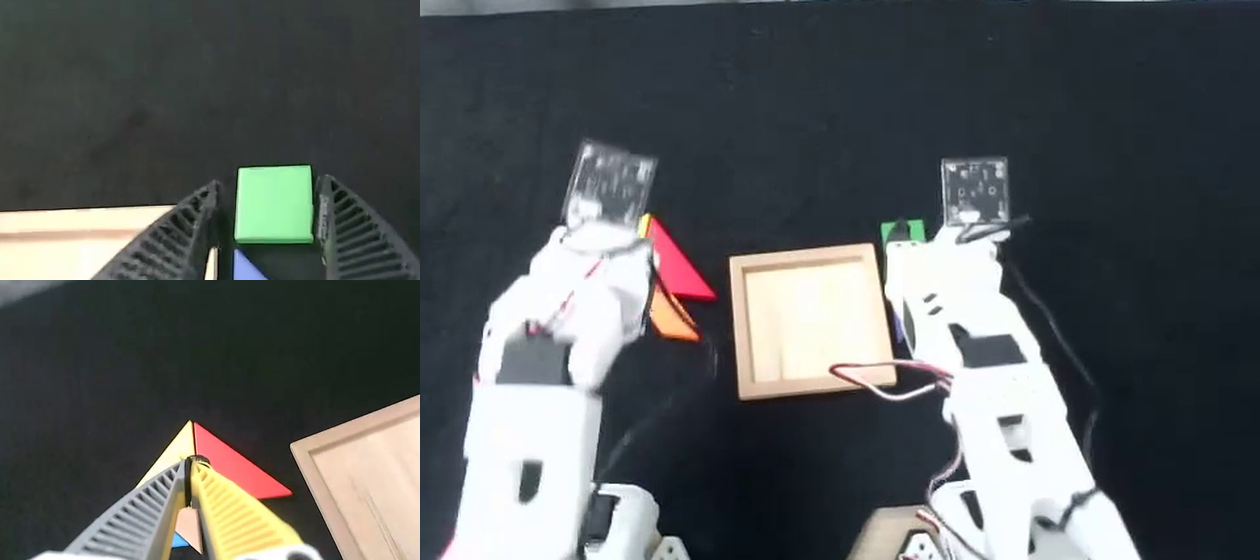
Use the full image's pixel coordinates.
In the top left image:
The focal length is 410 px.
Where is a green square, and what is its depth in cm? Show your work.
Pixel: (274, 204)
Endpoints: (274, 166), (274, 243)
Apparent size = 243 − 166 = 77 px
True size ≈ 3.6 cm
Distance from the camera = focal length × true size ÷ apparent size = 410 × 3.6 ÷ 77 = 19.2 cm
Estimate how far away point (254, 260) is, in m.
0.189
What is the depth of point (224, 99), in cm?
23.0
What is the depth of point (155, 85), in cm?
23.8
